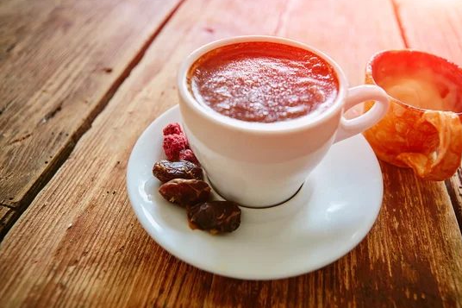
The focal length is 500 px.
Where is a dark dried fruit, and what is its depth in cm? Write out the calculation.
Position in the image: (215, 216)
Endpoints: (187, 216), (240, 217)
Size in pixels = sqrt((240 - 187)**2 + (217 - 216)**2) = 53 px
Real size ~ 2.9 cm
Distance from the camera = focal length * real size / size in pixels = 500 * 2.9 / 53 = 27.4 cm
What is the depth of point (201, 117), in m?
0.263
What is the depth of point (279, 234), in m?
0.285
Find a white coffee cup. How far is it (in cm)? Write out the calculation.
Position in the image: (269, 144)
Endpoints: (193, 149), (386, 111)
Size in pixels = sqrt((386 - 193)**2 + (149 - 111)**2) = 197 px
Real size ~ 10.8 cm
Distance from the camera = focal length * real size / size in pixels = 500 * 10.8 / 197 = 27.4 cm
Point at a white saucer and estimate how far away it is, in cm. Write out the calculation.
Position in the image: (270, 229)
Endpoints: (135, 213), (377, 215)
Size in pixels = sqrt((377 - 135)**2 + (215 - 213)**2) = 242 px
Real size ~ 13.9 cm
Distance from the camera = focal length * real size / size in pixels = 500 * 13.9 / 242 = 28.7 cm
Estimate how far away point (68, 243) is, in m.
0.290
